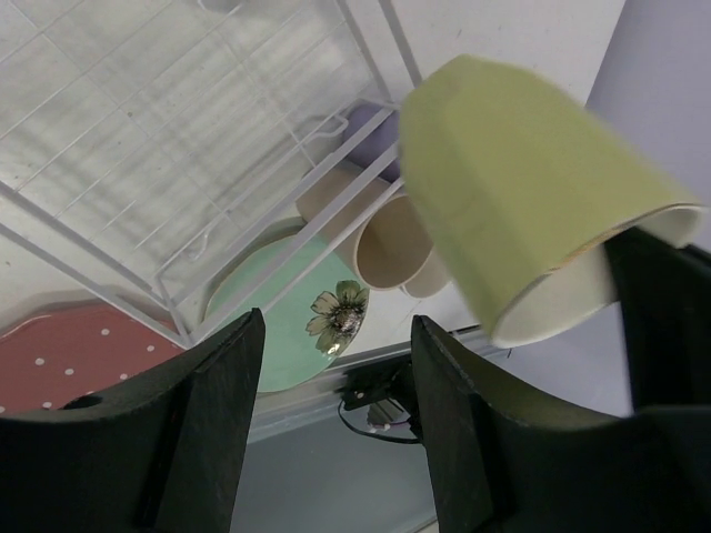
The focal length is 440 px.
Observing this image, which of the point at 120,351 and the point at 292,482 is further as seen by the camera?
the point at 292,482

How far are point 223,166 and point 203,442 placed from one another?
32.1 cm

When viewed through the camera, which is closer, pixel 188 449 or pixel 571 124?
pixel 188 449

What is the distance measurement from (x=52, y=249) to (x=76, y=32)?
156 millimetres

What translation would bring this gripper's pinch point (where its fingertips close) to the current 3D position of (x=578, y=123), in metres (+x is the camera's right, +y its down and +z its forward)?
(0.086, -0.070, 0.005)

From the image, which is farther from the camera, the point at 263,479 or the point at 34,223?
the point at 263,479

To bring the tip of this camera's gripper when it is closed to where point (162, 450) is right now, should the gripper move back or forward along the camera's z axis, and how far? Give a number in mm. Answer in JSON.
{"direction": "back", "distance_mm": 76}

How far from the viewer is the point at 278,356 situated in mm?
498

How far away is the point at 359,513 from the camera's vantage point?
79.6 cm

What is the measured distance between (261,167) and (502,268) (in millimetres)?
300

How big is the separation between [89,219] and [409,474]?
739 mm

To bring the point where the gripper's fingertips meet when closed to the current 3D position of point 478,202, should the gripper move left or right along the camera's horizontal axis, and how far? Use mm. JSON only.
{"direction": "right", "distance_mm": 50}

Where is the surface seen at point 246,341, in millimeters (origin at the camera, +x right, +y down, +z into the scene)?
(-31, 21, 126)

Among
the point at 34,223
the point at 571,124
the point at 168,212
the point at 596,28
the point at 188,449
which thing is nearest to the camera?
the point at 188,449

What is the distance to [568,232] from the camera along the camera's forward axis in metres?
0.13

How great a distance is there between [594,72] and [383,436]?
636 millimetres

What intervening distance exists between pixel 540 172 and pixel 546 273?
0.04 meters

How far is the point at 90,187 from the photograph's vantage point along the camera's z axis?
12.58 inches

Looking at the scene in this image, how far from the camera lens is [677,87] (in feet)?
1.89

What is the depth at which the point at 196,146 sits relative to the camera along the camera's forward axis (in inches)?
13.98

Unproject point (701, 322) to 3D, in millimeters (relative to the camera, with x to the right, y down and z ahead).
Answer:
(126, 19, 155)

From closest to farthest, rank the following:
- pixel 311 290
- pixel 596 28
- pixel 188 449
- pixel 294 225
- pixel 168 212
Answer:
pixel 188 449
pixel 168 212
pixel 294 225
pixel 311 290
pixel 596 28

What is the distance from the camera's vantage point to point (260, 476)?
0.59 meters

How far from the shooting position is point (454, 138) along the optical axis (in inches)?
6.57

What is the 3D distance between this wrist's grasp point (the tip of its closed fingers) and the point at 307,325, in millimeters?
362

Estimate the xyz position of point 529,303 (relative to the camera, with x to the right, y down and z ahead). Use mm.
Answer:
(73, 14, 180)

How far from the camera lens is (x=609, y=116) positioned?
64.6 centimetres
